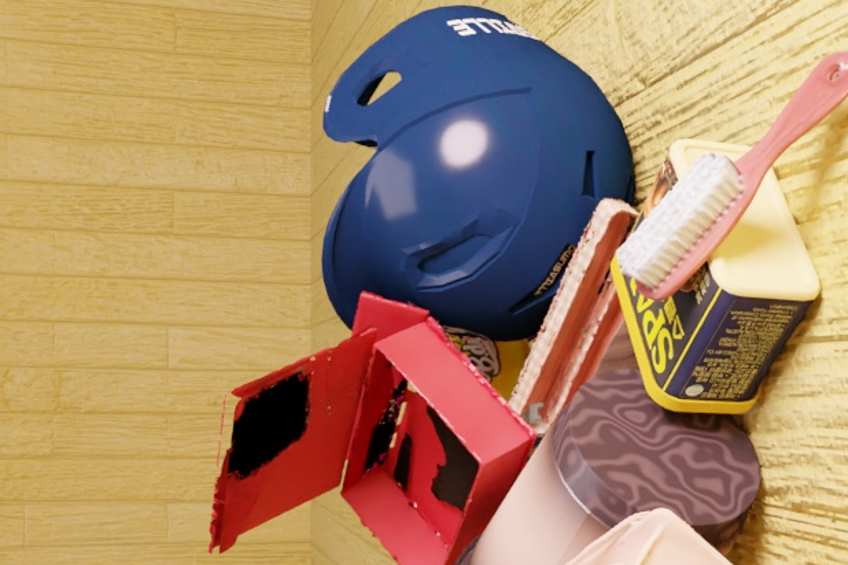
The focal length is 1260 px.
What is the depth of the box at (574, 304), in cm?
91.3
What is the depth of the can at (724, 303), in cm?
77.2
